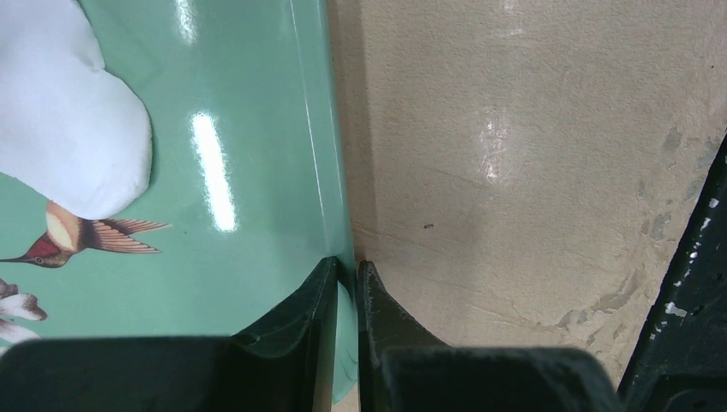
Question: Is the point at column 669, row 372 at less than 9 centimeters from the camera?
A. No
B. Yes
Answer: A

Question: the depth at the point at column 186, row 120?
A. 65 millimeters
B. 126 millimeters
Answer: B

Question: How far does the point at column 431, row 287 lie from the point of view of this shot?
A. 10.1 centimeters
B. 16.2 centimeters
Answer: B

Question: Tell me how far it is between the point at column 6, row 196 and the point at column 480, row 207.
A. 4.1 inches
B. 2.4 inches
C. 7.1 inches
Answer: C

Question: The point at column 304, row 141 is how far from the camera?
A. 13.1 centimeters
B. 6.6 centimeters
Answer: A

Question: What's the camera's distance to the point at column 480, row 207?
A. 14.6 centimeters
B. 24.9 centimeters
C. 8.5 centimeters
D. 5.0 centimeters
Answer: A

